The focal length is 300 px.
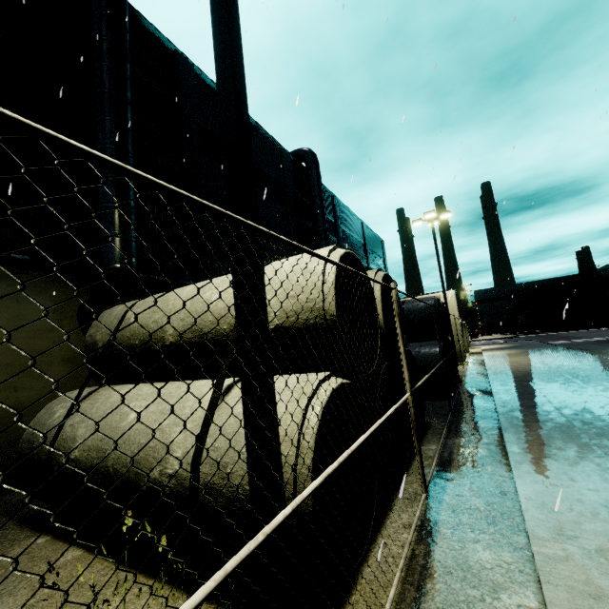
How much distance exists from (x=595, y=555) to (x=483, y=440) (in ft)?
12.3

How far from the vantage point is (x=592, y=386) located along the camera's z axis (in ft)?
30.0

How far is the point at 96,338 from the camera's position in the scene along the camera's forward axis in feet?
19.9

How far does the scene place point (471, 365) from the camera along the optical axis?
18469mm

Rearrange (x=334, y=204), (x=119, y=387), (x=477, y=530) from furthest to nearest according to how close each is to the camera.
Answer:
(x=334, y=204) → (x=119, y=387) → (x=477, y=530)

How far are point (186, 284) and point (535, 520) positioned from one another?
11.0 m

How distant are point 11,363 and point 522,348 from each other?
3001 cm

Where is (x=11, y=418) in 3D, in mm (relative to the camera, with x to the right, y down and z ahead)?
(-6411, 2492, 6672)

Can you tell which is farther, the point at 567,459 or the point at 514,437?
the point at 514,437

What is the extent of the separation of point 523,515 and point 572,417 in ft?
15.0

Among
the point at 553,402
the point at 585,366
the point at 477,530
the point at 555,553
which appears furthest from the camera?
the point at 585,366

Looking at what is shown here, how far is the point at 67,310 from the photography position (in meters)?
7.91

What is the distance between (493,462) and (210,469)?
484 centimetres

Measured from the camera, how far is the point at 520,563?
3008 millimetres

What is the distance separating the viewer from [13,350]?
6.88 m

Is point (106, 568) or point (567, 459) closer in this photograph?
point (106, 568)

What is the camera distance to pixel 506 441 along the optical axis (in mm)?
5684

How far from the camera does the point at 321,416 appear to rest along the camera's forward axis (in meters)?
2.93

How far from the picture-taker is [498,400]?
8.82 meters

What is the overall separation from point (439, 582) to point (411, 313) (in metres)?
9.74

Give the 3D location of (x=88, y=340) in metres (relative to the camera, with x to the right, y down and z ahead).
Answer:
(-4.41, 0.73, 6.20)

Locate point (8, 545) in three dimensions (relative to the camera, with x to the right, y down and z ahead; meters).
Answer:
(-4.18, 3.40, 4.29)

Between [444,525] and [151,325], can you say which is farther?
[151,325]
